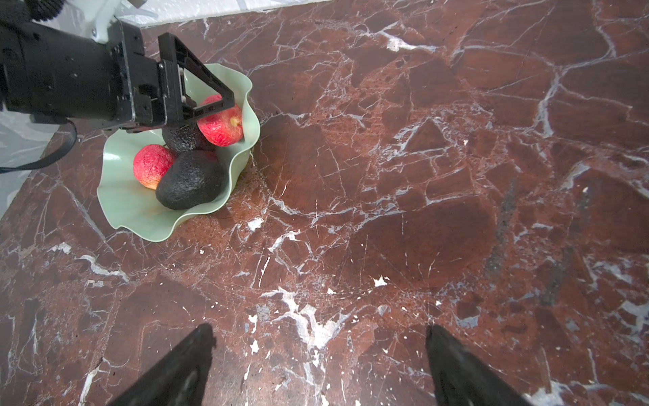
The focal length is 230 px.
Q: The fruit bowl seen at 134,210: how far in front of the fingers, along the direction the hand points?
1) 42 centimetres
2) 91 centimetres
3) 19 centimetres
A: 3
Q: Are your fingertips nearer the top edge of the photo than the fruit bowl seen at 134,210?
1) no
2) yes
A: 1
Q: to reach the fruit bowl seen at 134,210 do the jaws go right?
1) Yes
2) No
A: 2
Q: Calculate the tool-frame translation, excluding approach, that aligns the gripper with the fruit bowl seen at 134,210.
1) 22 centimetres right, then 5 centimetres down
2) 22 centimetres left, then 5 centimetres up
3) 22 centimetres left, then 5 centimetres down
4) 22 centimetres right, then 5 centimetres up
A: 3
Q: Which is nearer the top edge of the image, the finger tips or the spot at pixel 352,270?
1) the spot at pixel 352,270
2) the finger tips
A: 1
